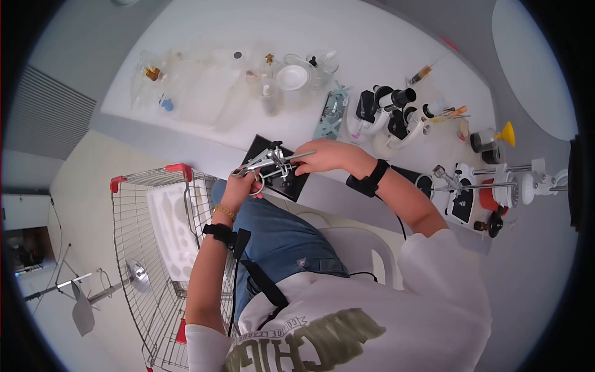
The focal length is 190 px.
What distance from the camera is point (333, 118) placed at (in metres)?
0.549

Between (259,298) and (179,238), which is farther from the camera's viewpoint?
(179,238)

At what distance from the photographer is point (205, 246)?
1.129 ft

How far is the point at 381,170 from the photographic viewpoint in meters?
0.347

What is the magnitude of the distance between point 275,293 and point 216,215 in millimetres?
208

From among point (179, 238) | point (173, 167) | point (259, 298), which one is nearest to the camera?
point (259, 298)

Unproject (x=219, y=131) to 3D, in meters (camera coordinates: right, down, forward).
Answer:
(-0.233, -0.167, 0.566)

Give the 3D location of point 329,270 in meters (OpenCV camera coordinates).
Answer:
(0.083, 0.196, 0.394)

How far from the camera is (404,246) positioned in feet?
0.799

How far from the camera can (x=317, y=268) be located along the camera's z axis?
391 millimetres

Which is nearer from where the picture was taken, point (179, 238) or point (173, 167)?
point (173, 167)

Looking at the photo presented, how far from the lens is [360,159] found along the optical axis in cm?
35.9

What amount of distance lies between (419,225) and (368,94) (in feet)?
1.236

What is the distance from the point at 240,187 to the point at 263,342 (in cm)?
32.0

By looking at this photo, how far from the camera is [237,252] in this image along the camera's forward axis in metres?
0.394

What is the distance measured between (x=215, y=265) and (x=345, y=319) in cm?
26.5

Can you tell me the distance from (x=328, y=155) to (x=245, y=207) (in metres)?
0.326

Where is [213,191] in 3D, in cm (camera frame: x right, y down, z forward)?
(-30.1, 3.0, 68.7)

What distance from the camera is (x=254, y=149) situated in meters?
0.571

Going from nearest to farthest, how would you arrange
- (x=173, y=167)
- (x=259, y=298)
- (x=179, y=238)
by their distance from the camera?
(x=259, y=298), (x=173, y=167), (x=179, y=238)

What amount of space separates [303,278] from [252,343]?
0.186m

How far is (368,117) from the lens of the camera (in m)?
0.479
